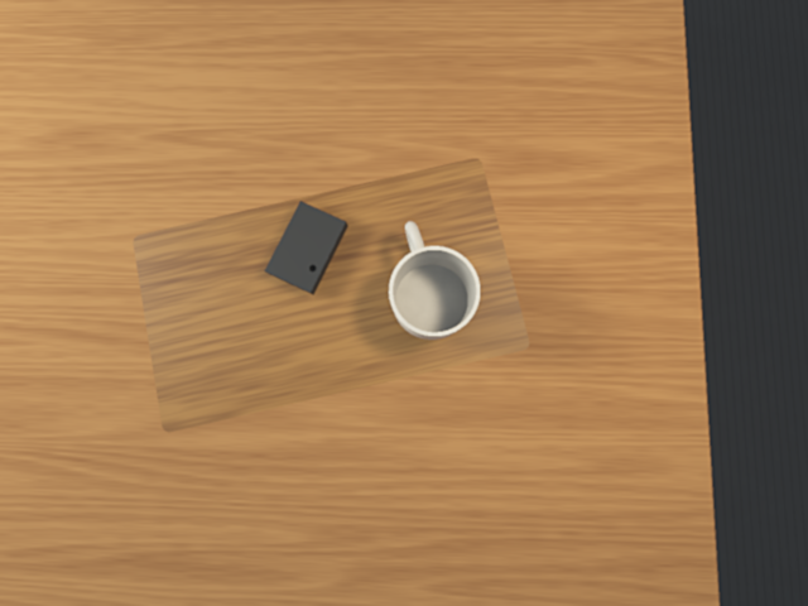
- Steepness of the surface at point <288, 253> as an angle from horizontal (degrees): 0
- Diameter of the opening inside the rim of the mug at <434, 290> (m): 0.072
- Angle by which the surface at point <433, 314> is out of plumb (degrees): 90
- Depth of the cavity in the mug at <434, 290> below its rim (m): 0.062
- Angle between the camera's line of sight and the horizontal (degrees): 83
